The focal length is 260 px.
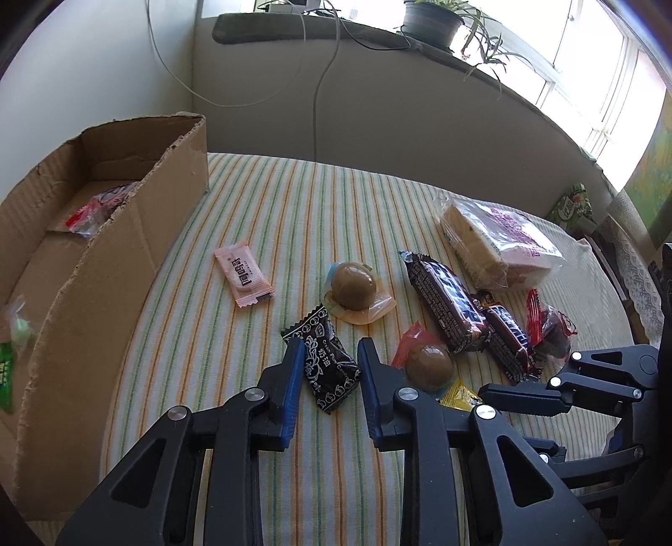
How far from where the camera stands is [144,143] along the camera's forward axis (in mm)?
155

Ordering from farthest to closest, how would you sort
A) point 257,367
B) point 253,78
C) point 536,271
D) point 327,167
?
point 253,78, point 327,167, point 536,271, point 257,367

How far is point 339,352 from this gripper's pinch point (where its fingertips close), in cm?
1.7

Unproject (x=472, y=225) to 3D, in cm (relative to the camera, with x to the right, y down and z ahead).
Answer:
(10.9, -4.1, 17.5)

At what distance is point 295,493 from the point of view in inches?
3.17

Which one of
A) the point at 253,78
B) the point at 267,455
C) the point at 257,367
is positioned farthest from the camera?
the point at 253,78

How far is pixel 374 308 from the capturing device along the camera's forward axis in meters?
0.144

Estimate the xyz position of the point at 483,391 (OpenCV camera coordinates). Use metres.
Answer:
(0.088, 0.065, 0.120)

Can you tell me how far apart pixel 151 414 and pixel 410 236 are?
0.210 metres

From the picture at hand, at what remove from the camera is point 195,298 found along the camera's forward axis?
13.0 cm

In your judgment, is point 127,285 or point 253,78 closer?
point 127,285

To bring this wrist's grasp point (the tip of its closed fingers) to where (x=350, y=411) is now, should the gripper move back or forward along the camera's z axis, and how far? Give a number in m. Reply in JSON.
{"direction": "back", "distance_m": 0.019}

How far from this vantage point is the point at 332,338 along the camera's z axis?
0.390 ft

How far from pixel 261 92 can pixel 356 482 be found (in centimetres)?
61.8

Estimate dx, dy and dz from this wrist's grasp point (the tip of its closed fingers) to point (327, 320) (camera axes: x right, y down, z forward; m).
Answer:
(-0.001, -0.015, -0.007)

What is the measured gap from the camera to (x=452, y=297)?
0.139 metres

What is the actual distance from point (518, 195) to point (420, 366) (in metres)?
0.827

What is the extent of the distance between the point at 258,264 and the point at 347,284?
5.6cm

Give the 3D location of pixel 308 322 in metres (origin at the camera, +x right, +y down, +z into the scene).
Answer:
(-0.011, 0.022, 0.127)

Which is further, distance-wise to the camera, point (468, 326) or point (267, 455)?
point (468, 326)

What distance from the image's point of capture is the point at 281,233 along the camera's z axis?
6.77 inches

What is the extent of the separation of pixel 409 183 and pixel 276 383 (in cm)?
24.1

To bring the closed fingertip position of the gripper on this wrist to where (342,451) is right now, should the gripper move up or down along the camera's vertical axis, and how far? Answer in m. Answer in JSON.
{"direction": "down", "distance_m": 0.043}

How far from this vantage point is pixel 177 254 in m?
0.145

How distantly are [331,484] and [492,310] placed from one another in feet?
0.462

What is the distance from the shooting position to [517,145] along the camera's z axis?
510mm

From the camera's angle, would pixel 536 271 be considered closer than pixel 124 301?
No
